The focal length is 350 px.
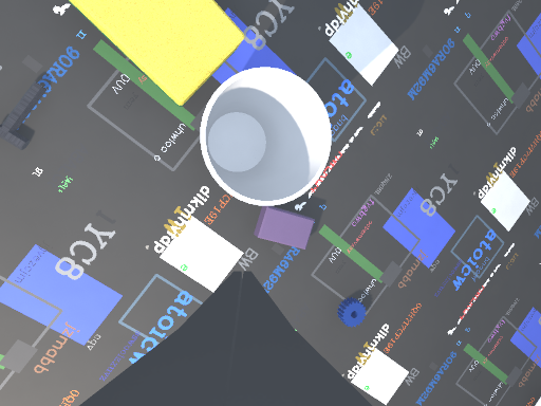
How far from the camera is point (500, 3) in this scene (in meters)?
0.356

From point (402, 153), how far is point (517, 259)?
0.205 metres

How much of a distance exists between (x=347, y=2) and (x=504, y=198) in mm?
271

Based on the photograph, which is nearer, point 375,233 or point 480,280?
point 375,233

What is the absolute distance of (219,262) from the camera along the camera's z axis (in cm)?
31.2

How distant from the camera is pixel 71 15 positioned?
0.255m

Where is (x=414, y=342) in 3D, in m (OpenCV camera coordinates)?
(0.158, 0.152, 0.386)

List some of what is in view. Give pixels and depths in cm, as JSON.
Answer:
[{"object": "hex key", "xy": [20, 116], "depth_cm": 24.9}, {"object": "cup", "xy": [265, 136], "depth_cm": 30.3}, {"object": "block", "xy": [283, 226], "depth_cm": 30.6}, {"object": "gear", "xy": [351, 312], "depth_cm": 34.5}, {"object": "sponge", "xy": [167, 39], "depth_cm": 24.5}]

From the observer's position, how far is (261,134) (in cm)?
30.2

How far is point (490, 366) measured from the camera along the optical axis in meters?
0.424

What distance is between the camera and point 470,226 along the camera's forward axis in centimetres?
38.6

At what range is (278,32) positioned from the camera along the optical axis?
0.298m

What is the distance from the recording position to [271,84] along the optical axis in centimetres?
22.0

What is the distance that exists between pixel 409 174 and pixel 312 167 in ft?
0.563

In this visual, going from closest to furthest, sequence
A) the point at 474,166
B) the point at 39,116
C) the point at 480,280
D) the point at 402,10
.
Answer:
the point at 39,116 < the point at 402,10 < the point at 474,166 < the point at 480,280

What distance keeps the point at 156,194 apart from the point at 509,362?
45.9 cm

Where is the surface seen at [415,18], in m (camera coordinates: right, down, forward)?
(0.137, -0.174, 0.332)

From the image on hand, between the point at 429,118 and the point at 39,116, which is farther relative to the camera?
the point at 429,118
